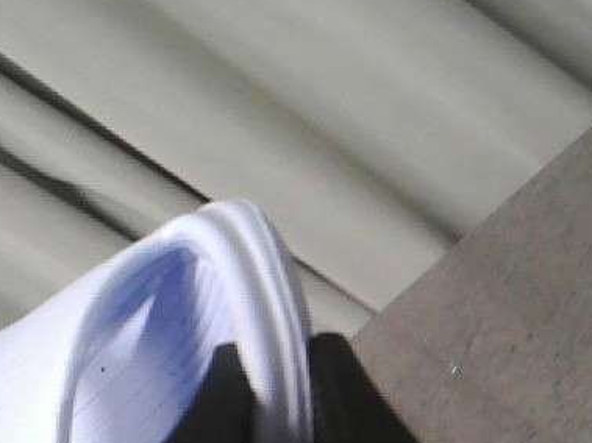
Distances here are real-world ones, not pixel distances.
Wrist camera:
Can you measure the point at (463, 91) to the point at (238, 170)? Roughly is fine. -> The distance is about 19 centimeters.
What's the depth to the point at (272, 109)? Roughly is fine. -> Approximately 63 centimeters.
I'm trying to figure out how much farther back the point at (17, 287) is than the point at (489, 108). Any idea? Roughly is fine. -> by 17 centimeters
